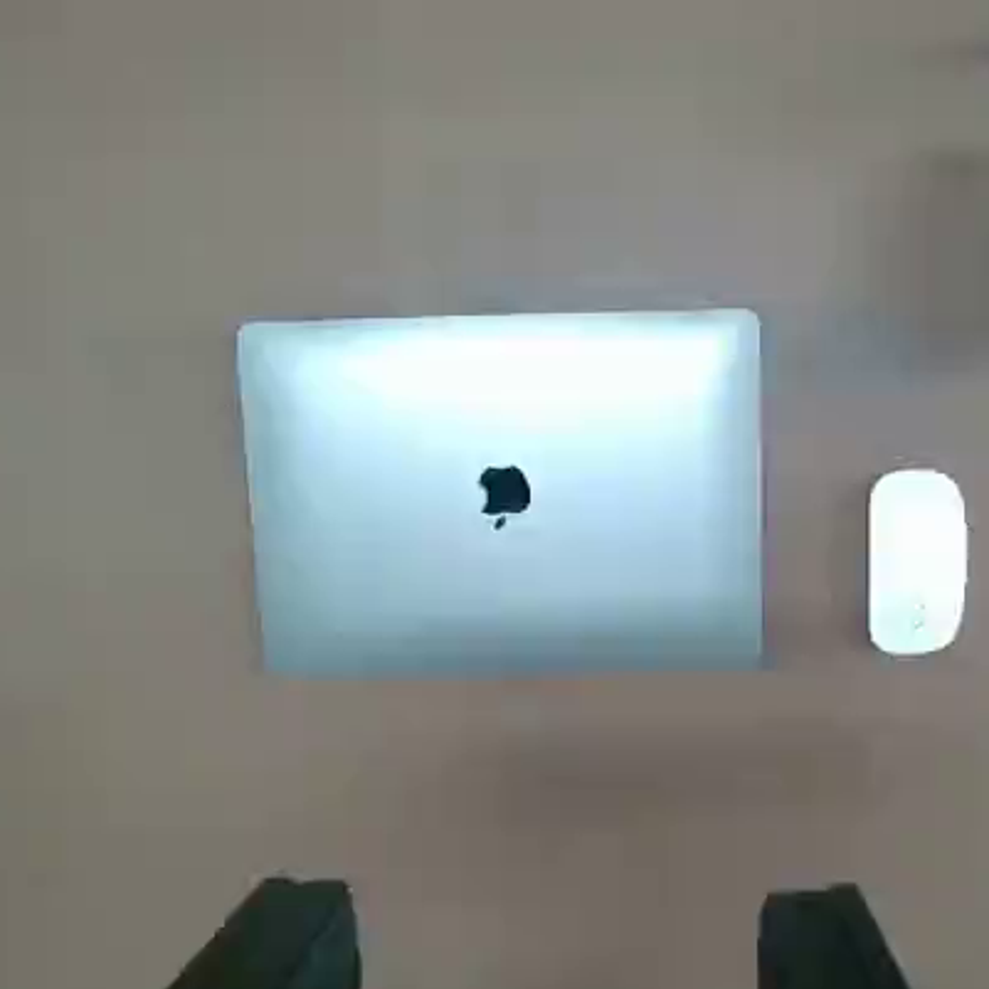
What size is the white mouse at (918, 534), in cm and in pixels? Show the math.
True span ≈ 11.3 cm
Endpoints: (918, 469), (918, 654)
Span in pixels = 654 − 469 = 185 px
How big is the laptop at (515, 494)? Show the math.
True span ≈ 30.4 cm
Endpoints: (253, 501), (761, 489)
Span in pixels = √((761 − 253)² + (501 − 489)²) = 508 px
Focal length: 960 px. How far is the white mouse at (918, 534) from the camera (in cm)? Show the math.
Depth = focal length × true span ÷ span in pixels = 960 × 11.3 ÷ 185 = 58.6 cm
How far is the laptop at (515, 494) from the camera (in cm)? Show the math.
Depth = focal length × true span ÷ span in pixels = 960 × 30.4 ÷ 508 = 57.4 cm
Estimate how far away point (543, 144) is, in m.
0.547
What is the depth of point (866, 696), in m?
0.601
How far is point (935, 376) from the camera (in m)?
0.570
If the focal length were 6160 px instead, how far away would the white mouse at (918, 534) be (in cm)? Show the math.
Depth = focal length × true span ÷ span in pixels = 6160 × 11.3 ÷ 185 = 376.3 cm
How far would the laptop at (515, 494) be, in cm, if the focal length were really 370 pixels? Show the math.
Depth = focal length × true span ÷ span in pixels = 370 × 30.4 ÷ 508 = 22.1 cm
